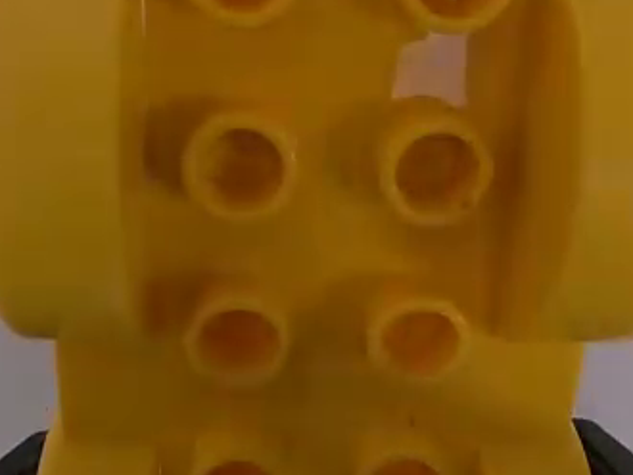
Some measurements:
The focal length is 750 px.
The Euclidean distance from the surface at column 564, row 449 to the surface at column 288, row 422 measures 2.6 cm.
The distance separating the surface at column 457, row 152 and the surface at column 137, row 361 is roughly 3.3 cm.
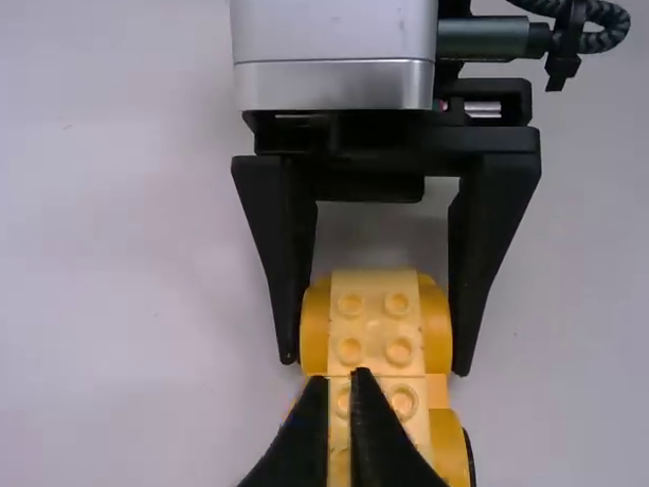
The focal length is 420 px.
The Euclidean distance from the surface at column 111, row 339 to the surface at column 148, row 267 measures 3.8 cm.
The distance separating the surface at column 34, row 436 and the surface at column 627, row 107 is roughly 35.0 cm.
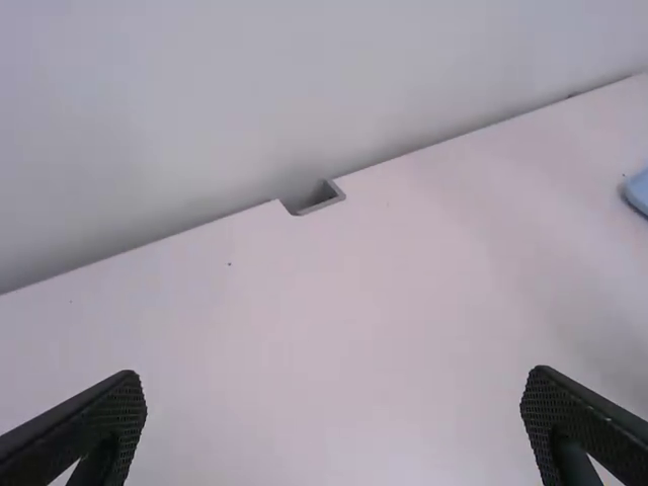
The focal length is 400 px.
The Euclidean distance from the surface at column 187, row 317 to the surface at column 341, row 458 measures 15.4 cm.
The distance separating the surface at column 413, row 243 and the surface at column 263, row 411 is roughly 21.2 cm.
